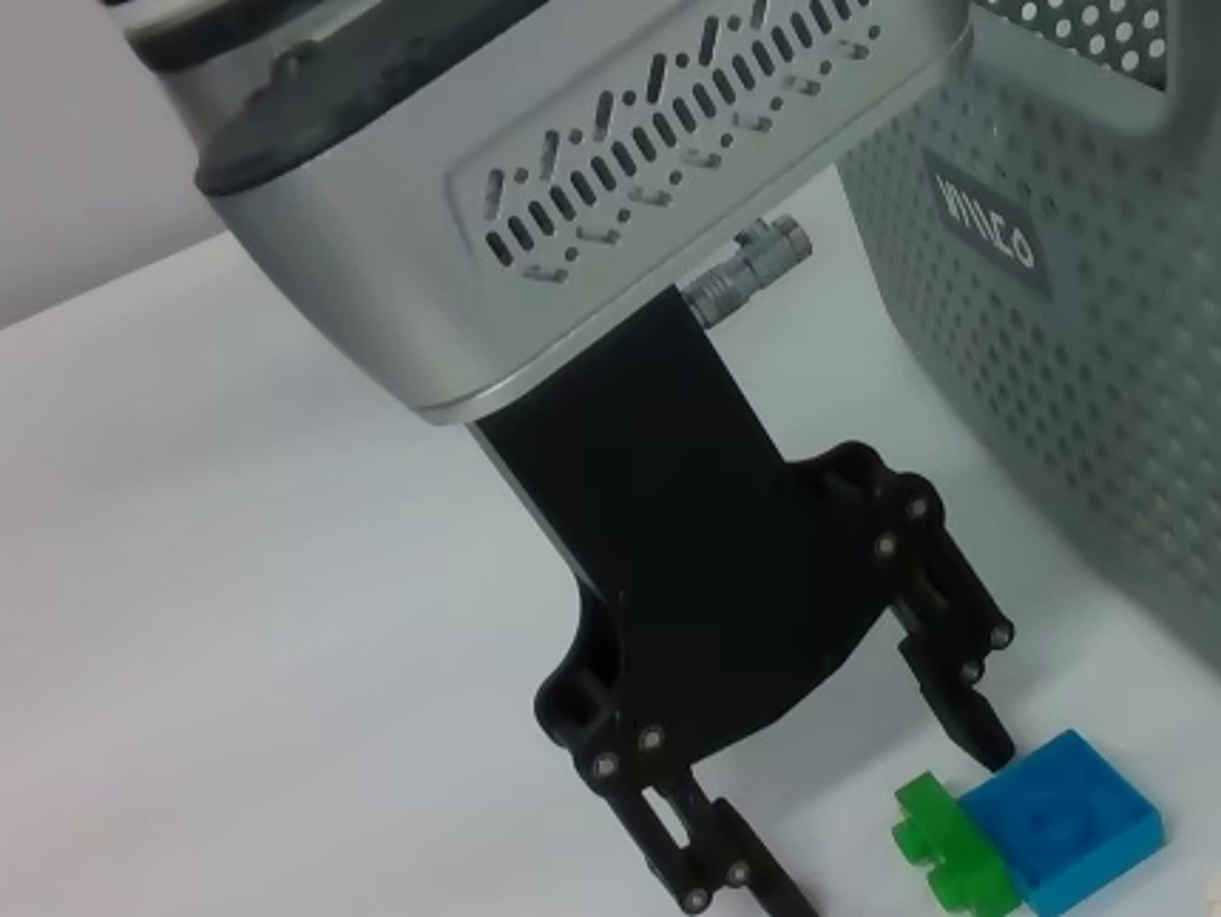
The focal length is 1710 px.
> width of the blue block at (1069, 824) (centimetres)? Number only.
3
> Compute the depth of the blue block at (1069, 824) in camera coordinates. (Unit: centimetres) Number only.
35
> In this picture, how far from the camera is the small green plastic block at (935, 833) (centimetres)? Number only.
36
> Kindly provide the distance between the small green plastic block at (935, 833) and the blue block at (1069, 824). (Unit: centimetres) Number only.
3
